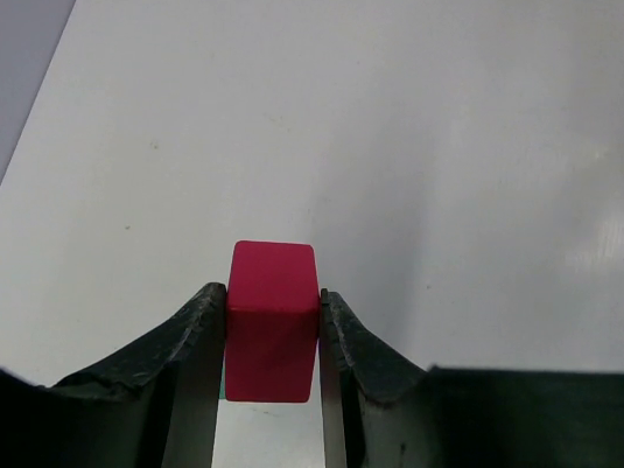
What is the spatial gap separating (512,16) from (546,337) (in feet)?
0.972

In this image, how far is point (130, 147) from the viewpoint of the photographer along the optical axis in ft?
1.427

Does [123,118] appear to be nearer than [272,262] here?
No

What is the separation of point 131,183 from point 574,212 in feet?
1.276

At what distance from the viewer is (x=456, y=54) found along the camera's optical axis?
0.436 m

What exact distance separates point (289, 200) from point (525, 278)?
20.5cm

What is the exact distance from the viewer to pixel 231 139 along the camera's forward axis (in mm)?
429

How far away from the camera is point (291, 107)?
17.06 inches

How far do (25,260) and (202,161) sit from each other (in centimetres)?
18.9

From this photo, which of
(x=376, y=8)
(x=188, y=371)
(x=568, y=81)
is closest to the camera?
(x=188, y=371)

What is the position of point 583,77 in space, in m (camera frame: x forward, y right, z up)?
(0.419, 0.241, 0.139)

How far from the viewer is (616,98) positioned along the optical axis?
1.349 feet

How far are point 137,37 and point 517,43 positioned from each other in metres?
0.373

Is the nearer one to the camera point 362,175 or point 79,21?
point 362,175

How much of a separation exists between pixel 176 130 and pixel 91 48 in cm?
14.2

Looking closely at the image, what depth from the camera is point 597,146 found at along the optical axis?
400 millimetres

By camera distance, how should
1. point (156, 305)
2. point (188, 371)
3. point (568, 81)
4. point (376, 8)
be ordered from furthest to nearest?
1. point (376, 8)
2. point (568, 81)
3. point (156, 305)
4. point (188, 371)

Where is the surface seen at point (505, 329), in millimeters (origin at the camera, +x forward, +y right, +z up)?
(363, 152, -75)

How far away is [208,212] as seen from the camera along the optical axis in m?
0.410

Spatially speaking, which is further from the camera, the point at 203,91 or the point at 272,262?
the point at 203,91

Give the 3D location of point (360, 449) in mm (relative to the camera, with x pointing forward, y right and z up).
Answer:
(63, 7, -30)

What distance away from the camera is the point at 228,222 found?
406mm

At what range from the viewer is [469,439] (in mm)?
34
